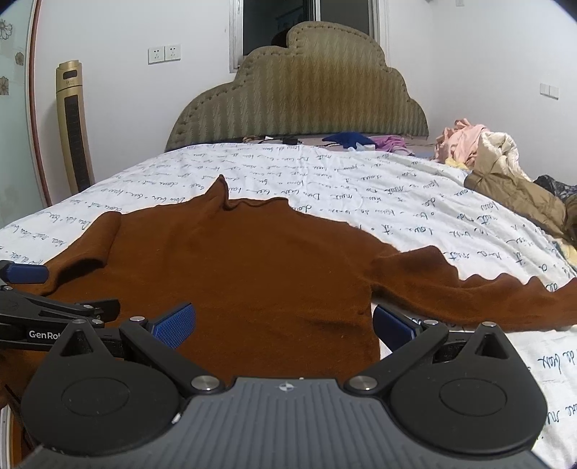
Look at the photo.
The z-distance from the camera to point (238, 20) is 110 cm.
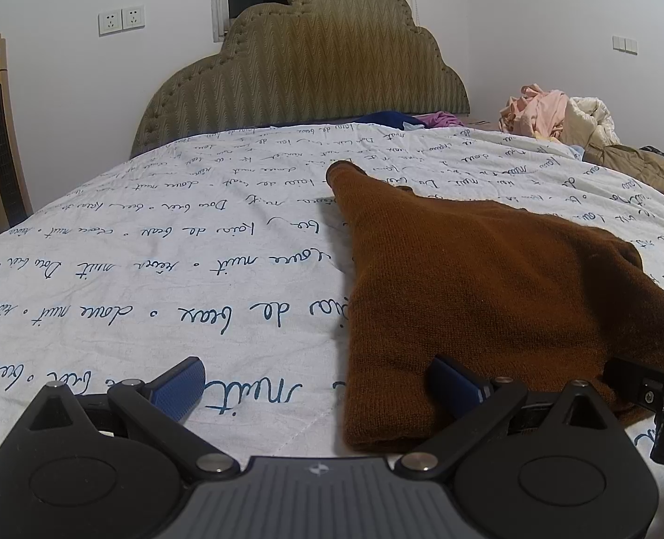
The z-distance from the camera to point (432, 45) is 171 cm.
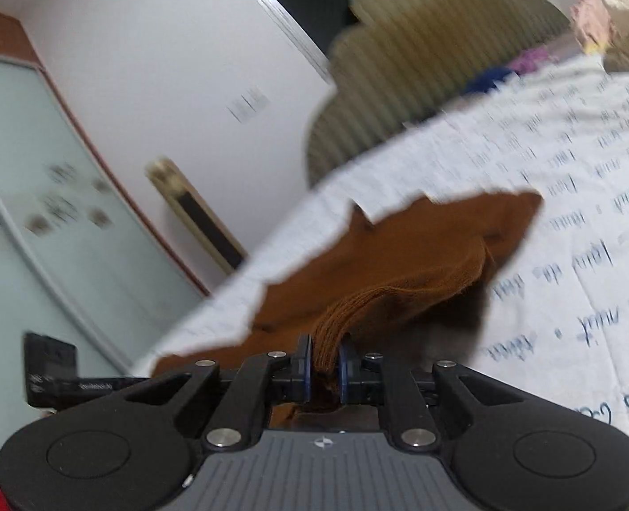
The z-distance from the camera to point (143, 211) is 149 cm.
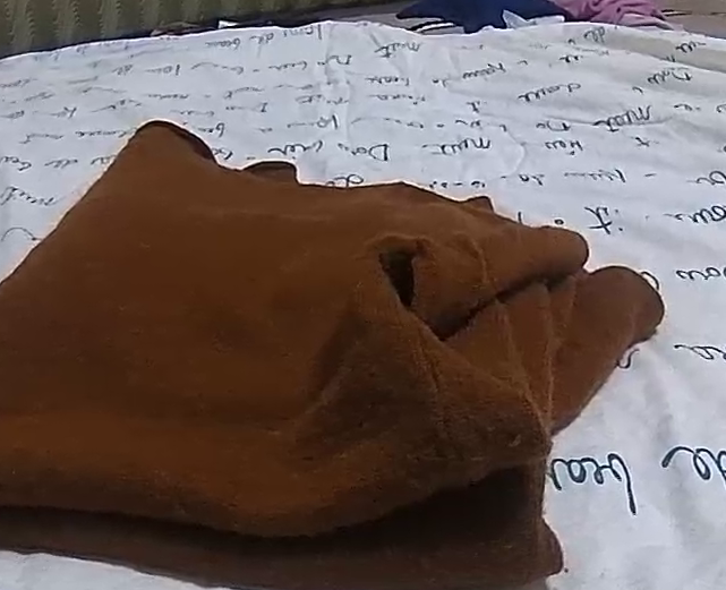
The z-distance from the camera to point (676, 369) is 28 cm.
